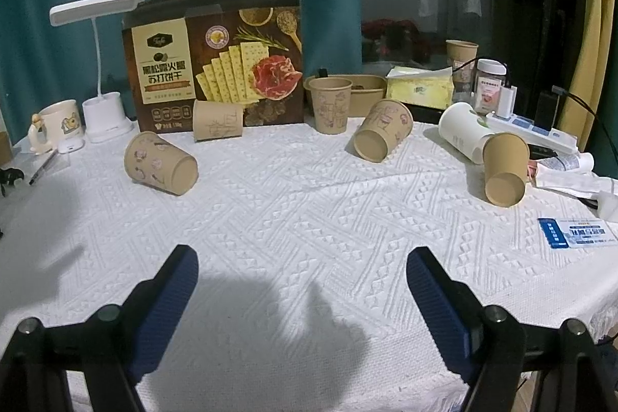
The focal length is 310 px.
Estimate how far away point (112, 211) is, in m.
0.351
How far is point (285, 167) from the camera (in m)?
0.437
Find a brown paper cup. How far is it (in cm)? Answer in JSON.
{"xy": [155, 163], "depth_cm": 36.1}
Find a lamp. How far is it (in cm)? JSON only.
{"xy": [104, 114], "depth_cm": 56.1}
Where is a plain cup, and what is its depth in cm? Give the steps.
Position in the image: (330, 93)
Edges: (312, 105), (349, 105)
Size in the image = 349 − 312 = 37 px
Real size ≈ 6.1 cm
Distance = focal length × real size / size in the image = 310 × 6.1 / 37 = 51.1 cm
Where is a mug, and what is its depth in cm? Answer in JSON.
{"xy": [58, 119], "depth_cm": 50.3}
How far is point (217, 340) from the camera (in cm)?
20.9
